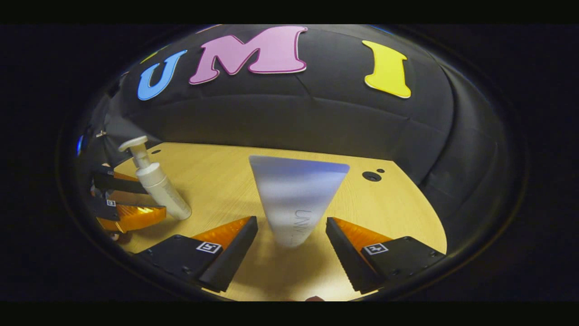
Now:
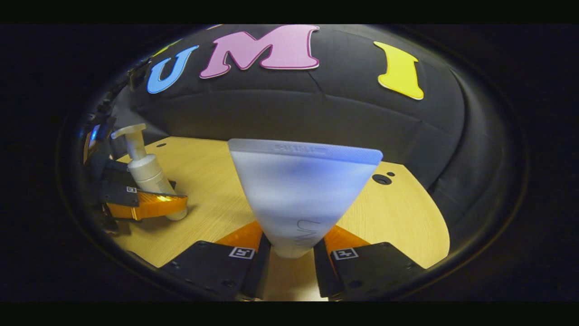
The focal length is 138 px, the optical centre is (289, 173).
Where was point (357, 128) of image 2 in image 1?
[345, 128]
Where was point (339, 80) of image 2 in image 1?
[327, 82]
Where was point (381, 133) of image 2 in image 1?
[369, 131]
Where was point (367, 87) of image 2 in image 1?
[354, 88]
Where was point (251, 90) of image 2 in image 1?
[241, 95]
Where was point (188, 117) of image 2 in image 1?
[181, 124]
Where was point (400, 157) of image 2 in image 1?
[389, 154]
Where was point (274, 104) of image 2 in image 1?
[264, 108]
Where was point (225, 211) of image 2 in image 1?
[226, 214]
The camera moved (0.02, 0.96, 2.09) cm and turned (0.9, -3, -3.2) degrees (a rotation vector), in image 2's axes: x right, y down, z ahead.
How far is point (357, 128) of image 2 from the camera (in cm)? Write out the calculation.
Match in image 1: (345, 128)
Lens distortion: too large to triangulate
Depth by eye: about 35.7 cm
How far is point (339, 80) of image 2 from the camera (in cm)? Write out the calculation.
Match in image 1: (327, 82)
Lens distortion: too large to triangulate
Depth by eye: about 25.9 cm
